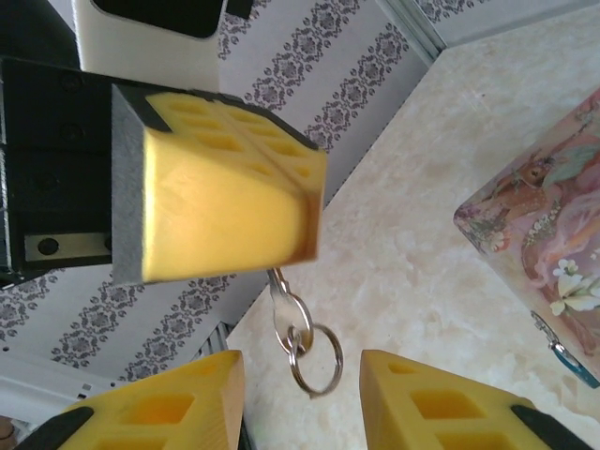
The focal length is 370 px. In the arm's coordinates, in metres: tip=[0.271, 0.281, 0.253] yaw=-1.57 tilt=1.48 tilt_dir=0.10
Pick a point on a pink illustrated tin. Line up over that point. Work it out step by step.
Pink illustrated tin: at (545, 216)
Where the gripper would land: (302, 368)
Error right in the image ≈ 0.079 m
Error up in the image ≈ 0.152 m
Image right, in the arm's axes = (cos(yaw), sin(yaw)) = (cos(-1.57), sin(-1.57)) = (0.001, -1.000)
Image up, in the arm's axes = (-sin(yaw), cos(yaw)) = (1.000, 0.001)
Move = error right · image right + error up · image up = 0.079 · (0.001, -1.000) + 0.152 · (1.000, 0.001) = (0.152, -0.079) m
Goal = tip + move = (0.271, 0.281) + (0.152, -0.079) = (0.423, 0.202) m
Length of the move = √(0.152² + (-0.079)²) = 0.171 m
Lined up before the move (within 0.02 m)? 0.171 ≥ 0.02, so no
